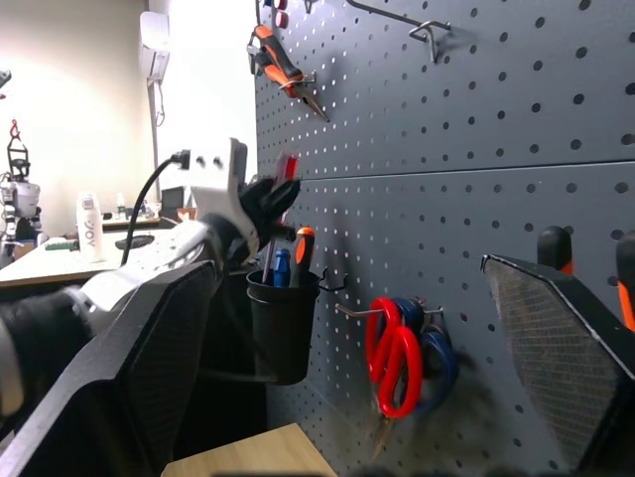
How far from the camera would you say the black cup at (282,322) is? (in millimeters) 407
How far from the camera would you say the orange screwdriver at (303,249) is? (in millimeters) 445
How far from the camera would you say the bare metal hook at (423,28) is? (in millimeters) 288
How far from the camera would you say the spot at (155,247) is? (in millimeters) 304
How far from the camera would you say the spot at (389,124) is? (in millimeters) 342
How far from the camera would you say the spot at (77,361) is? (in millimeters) 64
